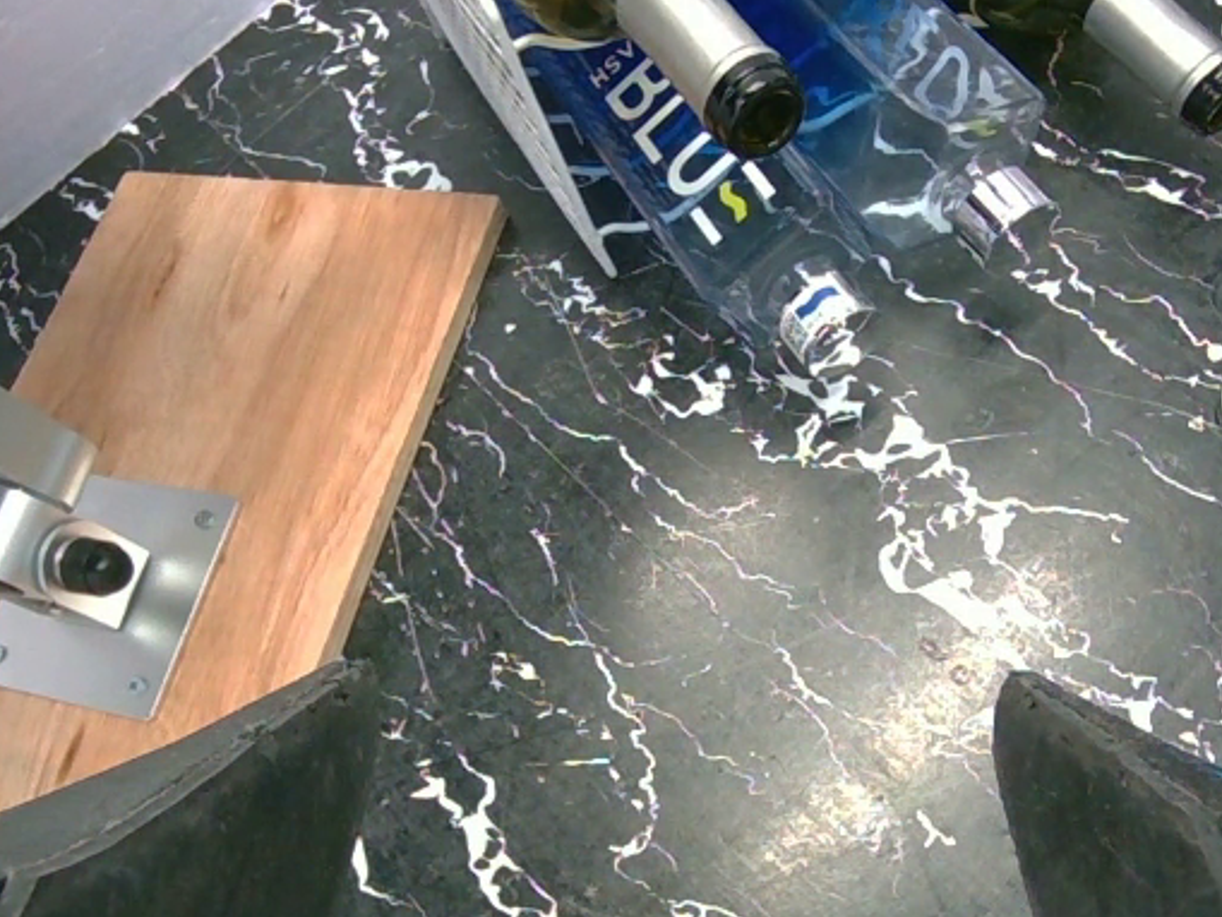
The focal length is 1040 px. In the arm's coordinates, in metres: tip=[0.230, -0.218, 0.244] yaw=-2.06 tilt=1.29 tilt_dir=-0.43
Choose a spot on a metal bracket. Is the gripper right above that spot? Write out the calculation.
Metal bracket: at (49, 654)
Going straight down, the gripper lands at: (817, 877)
Gap right in the image ≈ -0.318 m
Gap up in the image ≈ 0.093 m
Image right, in the arm's axes = (cos(yaw), sin(yaw)) = (cos(-2.06), sin(-2.06)) = (-0.470, -0.883)
Image up, in the arm's axes = (-sin(yaw), cos(yaw)) = (0.883, -0.470)
Move = gap right · image right + gap up · image up = -0.318 · (-0.470, -0.883) + 0.093 · (0.883, -0.470) = (0.232, 0.237) m
Goal = tip + move = (0.230, -0.218) + (0.232, 0.237) = (0.462, 0.019) m
Distance to move = √(0.232² + 0.237²) = 0.332 m
Lined up (within 0.02 m)? 0.332 ≥ 0.02, so no
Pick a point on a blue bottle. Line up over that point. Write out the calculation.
Blue bottle: at (918, 102)
Going straight down, the gripper lands at: (817, 877)
Gap right in the image ≈ 0.055 m
Gap up in the image ≈ 0.272 m
Image right, in the arm's axes = (cos(yaw), sin(yaw)) = (cos(-2.06), sin(-2.06)) = (-0.470, -0.883)
Image up, in the arm's axes = (-sin(yaw), cos(yaw)) = (0.883, -0.470)
Move = gap right · image right + gap up · image up = 0.055 · (-0.470, -0.883) + 0.272 · (0.883, -0.470) = (0.214, -0.176) m
Goal = tip + move = (0.230, -0.218) + (0.214, -0.176) = (0.444, -0.394) m
Distance to move = √(0.214² + (-0.176)²) = 0.277 m
Lined up before moving (within 0.02 m)? 0.277 ≥ 0.02, so no
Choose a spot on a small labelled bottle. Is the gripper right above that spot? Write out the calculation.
Small labelled bottle: at (743, 123)
Going straight down, the gripper lands at: (817, 877)
Gap right in the image ≈ -0.001 m
Gap up in the image ≈ 0.192 m
Image right, in the arm's axes = (cos(yaw), sin(yaw)) = (cos(-2.06), sin(-2.06)) = (-0.470, -0.883)
Image up, in the arm's axes = (-sin(yaw), cos(yaw)) = (0.883, -0.470)
Move = gap right · image right + gap up · image up = -0.001 · (-0.470, -0.883) + 0.192 · (0.883, -0.470) = (0.170, -0.089) m
Goal = tip + move = (0.230, -0.218) + (0.170, -0.089) = (0.400, -0.307) m
Distance to move = √(0.170² + (-0.089)²) = 0.192 m
Lined up (within 0.02 m)? 0.192 ≥ 0.02, so no
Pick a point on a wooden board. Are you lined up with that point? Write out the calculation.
Wooden board: at (248, 342)
Going straight down, the gripper lands at: (817, 877)
Gap right in the image ≈ -0.252 m
Gap up in the image ≈ 0.242 m
Image right, in the arm's axes = (cos(yaw), sin(yaw)) = (cos(-2.06), sin(-2.06)) = (-0.470, -0.883)
Image up, in the arm's axes = (-sin(yaw), cos(yaw)) = (0.883, -0.470)
Move = gap right · image right + gap up · image up = -0.252 · (-0.470, -0.883) + 0.242 · (0.883, -0.470) = (0.332, 0.109) m
Goal = tip + move = (0.230, -0.218) + (0.332, 0.109) = (0.562, -0.109) m
Distance to move = √(0.332² + 0.109²) = 0.349 m
Lined up (within 0.02 m)? 0.349 ≥ 0.02, so no
